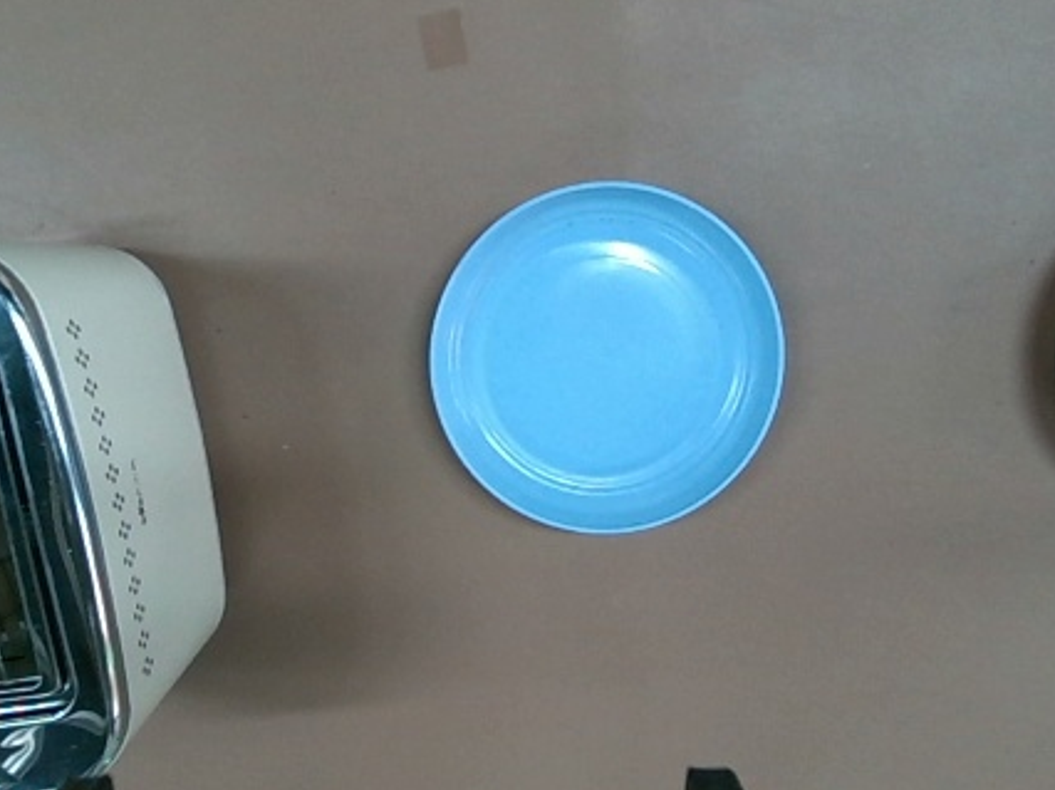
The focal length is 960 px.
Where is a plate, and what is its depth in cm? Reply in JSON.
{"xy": [605, 355], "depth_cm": 55.5}
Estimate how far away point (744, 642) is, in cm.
59.2
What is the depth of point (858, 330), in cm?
55.9
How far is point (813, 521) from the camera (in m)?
0.578
